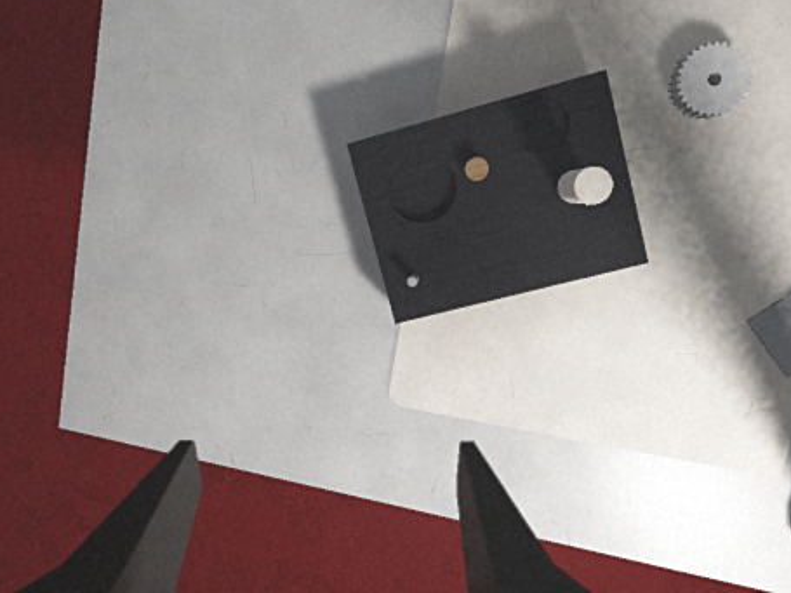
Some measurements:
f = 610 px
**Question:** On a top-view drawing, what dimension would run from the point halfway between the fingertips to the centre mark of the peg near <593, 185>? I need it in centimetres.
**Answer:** About 13 centimetres

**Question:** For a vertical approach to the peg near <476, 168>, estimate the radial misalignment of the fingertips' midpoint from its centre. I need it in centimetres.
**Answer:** About 9 centimetres

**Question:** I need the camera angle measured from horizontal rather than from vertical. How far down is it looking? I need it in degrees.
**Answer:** About 79°

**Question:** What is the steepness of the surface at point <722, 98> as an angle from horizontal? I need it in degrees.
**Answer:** About 0°

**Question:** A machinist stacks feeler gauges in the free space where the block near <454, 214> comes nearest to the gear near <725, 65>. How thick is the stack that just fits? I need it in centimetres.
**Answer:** About 5 centimetres

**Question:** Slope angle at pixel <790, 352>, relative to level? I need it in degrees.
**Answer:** About 0°

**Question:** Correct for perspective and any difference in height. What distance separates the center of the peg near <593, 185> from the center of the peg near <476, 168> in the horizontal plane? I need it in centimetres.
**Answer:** About 7 centimetres

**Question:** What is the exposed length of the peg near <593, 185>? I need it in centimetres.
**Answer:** About 7 centimetres

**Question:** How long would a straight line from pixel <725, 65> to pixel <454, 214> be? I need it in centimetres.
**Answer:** About 23 centimetres

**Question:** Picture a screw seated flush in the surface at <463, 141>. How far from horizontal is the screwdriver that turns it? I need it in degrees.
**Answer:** About 90°

